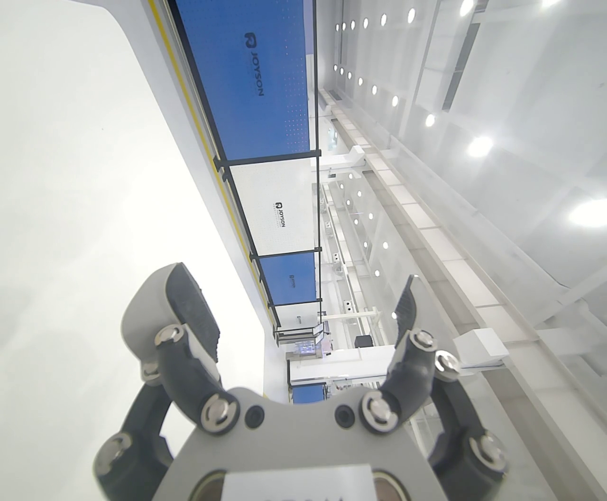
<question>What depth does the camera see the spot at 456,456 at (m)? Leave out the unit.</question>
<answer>0.060</answer>
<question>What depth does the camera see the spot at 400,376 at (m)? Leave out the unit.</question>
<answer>0.072</answer>
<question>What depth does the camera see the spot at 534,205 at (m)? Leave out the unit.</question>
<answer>2.135</answer>
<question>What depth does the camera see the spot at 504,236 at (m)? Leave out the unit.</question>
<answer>2.540</answer>
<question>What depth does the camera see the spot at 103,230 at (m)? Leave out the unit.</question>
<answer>0.237</answer>
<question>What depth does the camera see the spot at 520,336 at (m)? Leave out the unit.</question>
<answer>2.518</answer>
